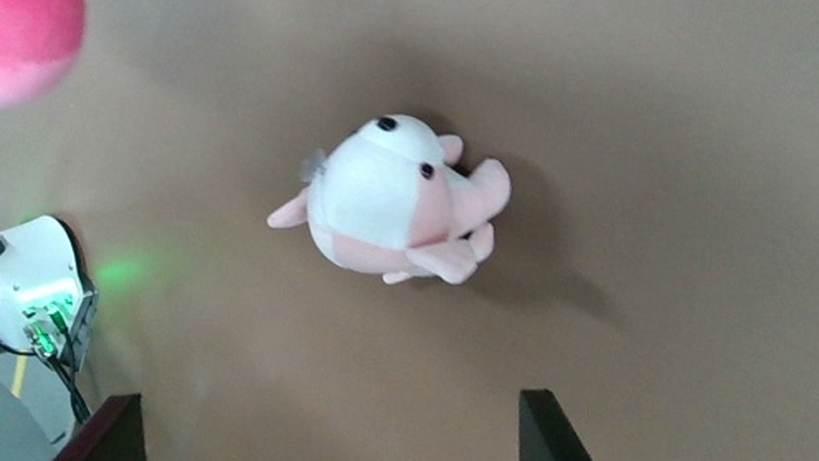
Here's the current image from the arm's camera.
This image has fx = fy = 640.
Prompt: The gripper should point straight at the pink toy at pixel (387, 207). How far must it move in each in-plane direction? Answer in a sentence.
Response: In the plane at right angles to the fingers, the tool must move to align with the pink toy at pixel (387, 207) by 2.2cm to the right and 0.5cm up.

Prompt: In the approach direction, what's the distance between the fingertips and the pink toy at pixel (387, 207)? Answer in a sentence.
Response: Along the tool axis, the pink toy at pixel (387, 207) sits beyond the tool tip by 26.1cm.

